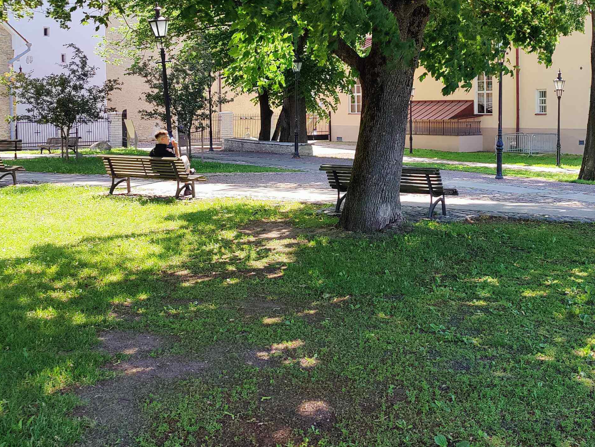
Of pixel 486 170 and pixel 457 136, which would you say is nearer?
pixel 486 170

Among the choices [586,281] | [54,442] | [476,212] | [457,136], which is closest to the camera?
[54,442]

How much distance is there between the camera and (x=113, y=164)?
1515 cm

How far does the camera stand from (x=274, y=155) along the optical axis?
2958 cm

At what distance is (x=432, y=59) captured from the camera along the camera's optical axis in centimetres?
1083

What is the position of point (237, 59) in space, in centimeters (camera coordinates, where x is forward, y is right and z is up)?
(1724, -134, 378)

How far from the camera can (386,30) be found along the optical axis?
8214 millimetres

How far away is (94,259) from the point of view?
8.76 meters

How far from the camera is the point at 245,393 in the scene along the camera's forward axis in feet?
15.5

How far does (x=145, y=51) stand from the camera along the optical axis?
1178 inches

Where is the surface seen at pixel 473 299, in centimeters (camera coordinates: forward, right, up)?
(683, 162, -69)

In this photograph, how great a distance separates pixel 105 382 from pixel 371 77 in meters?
5.78

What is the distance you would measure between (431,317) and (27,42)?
117 feet

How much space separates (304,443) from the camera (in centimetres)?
409

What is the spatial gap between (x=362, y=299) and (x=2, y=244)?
16.7 feet

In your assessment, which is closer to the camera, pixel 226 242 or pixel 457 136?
pixel 226 242

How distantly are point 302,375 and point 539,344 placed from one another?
1.82 metres

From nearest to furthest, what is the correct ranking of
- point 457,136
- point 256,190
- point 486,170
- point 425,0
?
point 425,0 < point 256,190 < point 486,170 < point 457,136

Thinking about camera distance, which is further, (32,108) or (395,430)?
(32,108)

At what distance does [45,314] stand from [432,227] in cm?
558

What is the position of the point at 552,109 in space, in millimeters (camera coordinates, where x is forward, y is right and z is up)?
(31789, 11292, 5019)

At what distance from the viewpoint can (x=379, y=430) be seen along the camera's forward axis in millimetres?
4177

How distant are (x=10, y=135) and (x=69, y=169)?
1661 cm
